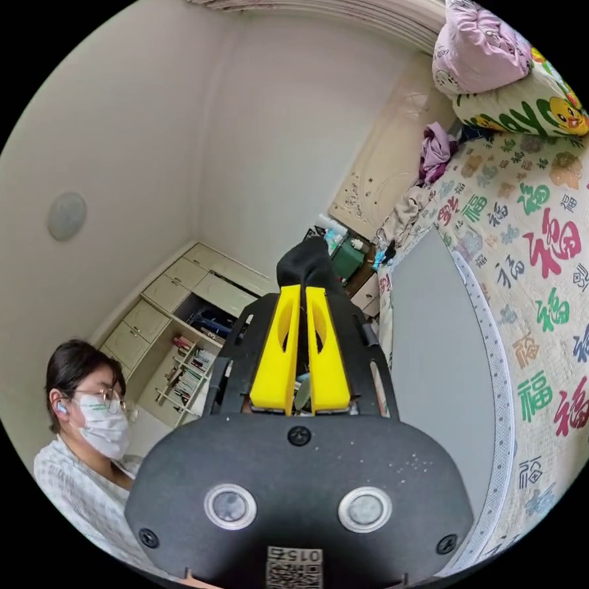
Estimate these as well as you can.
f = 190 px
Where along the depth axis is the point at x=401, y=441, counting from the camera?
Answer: About 3.9 cm.
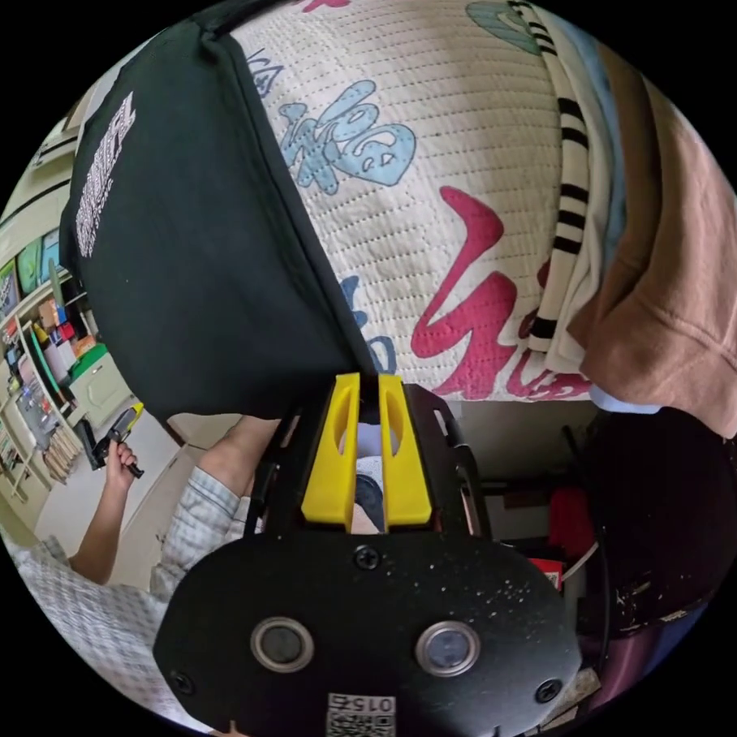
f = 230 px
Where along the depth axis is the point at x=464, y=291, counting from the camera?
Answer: About 17.5 cm.
